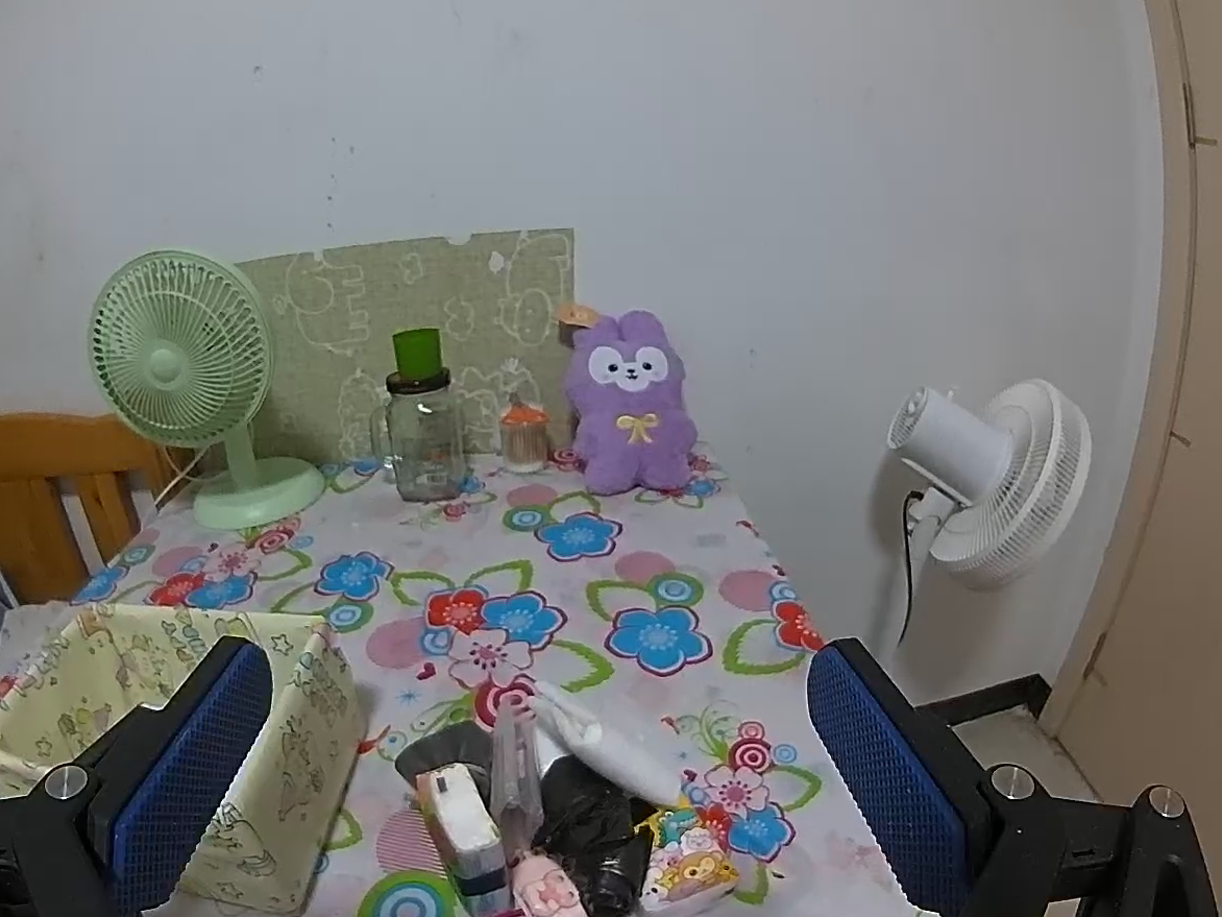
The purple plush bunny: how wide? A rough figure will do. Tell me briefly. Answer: Width-wise, the purple plush bunny comes in at 12 cm.
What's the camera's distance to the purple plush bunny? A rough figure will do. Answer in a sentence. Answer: By my estimate, the purple plush bunny is 71 cm from the camera.
